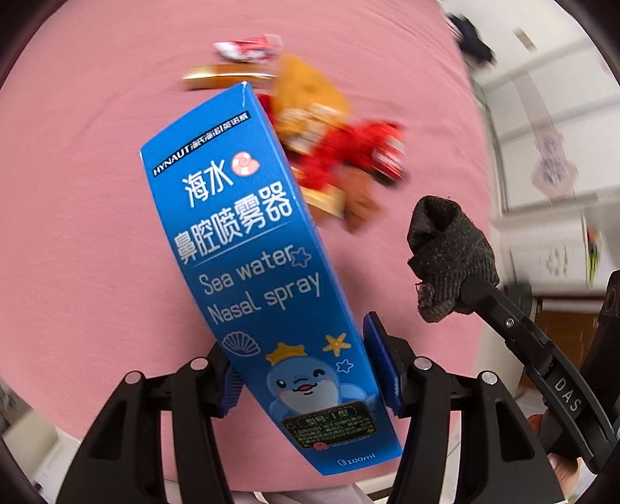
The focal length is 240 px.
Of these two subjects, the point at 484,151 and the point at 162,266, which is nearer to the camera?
the point at 162,266

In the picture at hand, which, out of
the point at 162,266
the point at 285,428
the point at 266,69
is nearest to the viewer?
the point at 285,428

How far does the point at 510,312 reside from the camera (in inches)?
3.58

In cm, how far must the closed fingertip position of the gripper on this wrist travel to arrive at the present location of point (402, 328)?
21.9

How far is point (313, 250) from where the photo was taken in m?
0.067

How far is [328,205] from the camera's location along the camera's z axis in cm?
22.9

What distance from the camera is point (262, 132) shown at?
2.38 inches

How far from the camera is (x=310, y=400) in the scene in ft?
0.256

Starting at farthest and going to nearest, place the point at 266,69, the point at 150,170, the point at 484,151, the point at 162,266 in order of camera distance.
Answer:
the point at 484,151 → the point at 266,69 → the point at 162,266 → the point at 150,170

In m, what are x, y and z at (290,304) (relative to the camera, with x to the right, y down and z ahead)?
(-0.006, 0.013, 0.070)

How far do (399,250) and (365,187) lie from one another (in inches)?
4.05

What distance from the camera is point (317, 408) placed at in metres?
0.079

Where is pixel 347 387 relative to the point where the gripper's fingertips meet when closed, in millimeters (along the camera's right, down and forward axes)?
(13, 11, -54)

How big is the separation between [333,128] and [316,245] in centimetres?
21.6

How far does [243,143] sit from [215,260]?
0.116 ft

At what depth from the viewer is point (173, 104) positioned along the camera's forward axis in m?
0.209

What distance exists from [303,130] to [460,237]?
0.599ft

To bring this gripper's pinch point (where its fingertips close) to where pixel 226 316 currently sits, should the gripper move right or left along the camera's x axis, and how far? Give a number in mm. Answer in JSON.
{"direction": "left", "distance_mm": 27}

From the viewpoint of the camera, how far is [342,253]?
10.77 inches

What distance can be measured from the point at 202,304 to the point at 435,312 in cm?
13.7

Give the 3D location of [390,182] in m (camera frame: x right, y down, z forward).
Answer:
(0.108, -0.107, 0.305)

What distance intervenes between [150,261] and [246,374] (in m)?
0.191

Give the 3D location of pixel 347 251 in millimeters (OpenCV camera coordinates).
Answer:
(41, -9, 276)

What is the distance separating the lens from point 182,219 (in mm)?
65

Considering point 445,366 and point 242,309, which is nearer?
point 242,309

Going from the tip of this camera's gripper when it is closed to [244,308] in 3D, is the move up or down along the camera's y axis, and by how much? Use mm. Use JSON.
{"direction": "up", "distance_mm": 20}

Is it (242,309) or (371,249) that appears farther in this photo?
(371,249)
